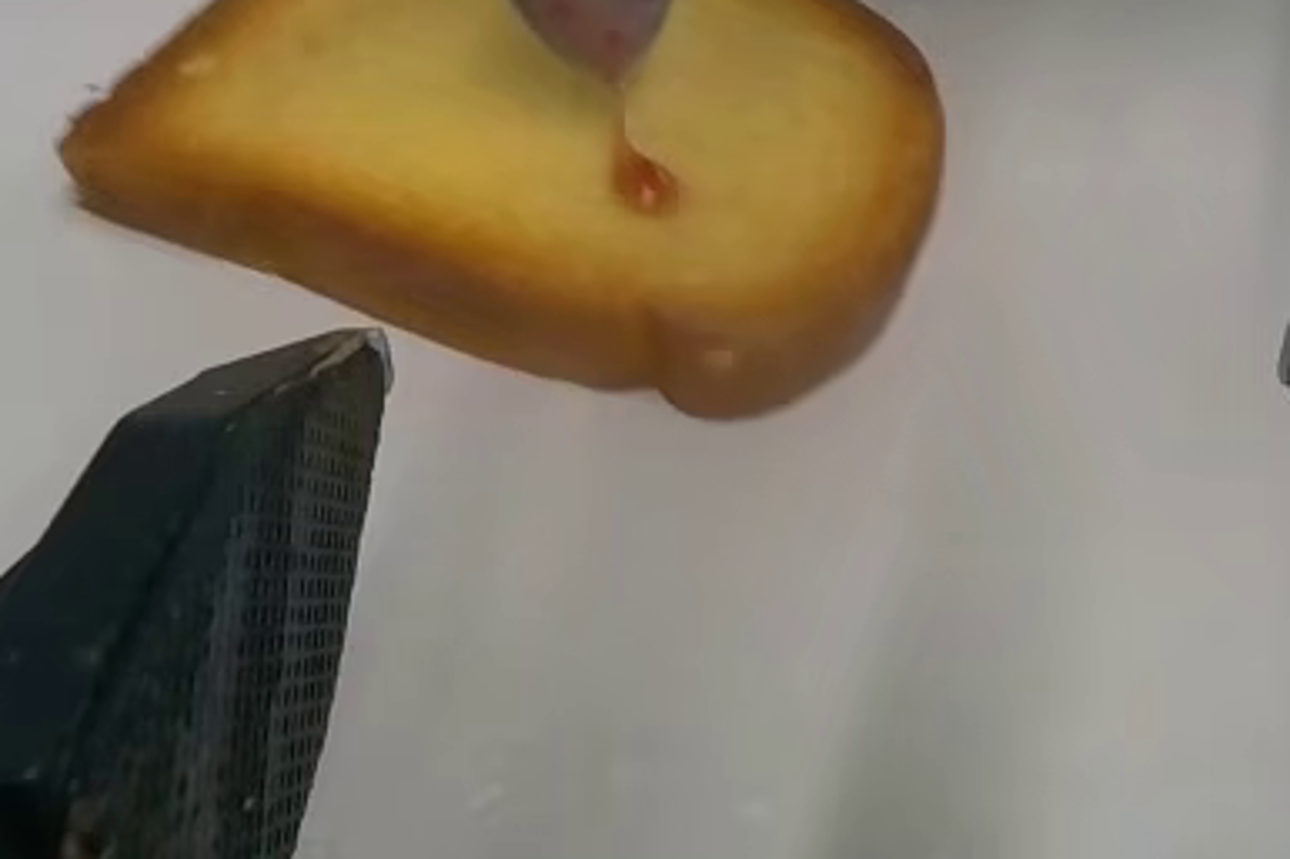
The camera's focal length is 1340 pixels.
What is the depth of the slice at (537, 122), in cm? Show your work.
Actual span ≈ 13.7 cm
Edges: (215, 2), (910, 262)
Span in pixels = √((910 − 215)² + (262 − 2)²) = 742 px
Distance = focal length × actual span ÷ span in pixels = 1340 × 13.7 ÷ 742 = 24.7 cm
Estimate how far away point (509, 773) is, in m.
0.18
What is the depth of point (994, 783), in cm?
18.5
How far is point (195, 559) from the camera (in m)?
0.07
